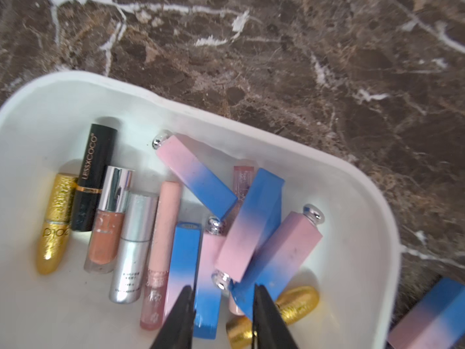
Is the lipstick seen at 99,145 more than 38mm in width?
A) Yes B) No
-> B
